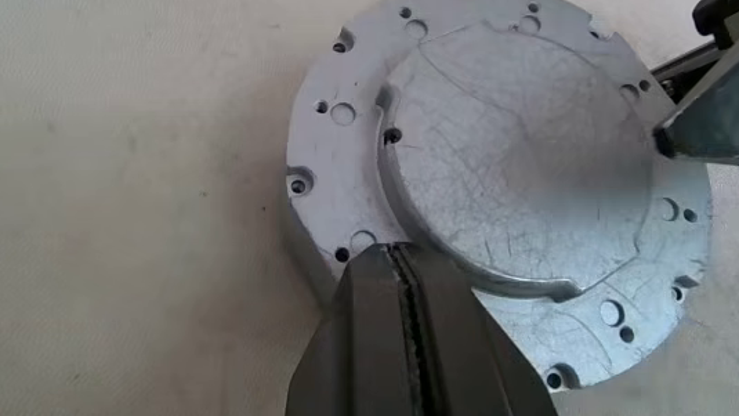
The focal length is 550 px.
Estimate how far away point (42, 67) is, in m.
0.133
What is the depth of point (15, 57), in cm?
13.2
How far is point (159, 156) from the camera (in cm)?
13.2
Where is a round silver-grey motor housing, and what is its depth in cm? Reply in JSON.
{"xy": [471, 125], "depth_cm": 11.4}
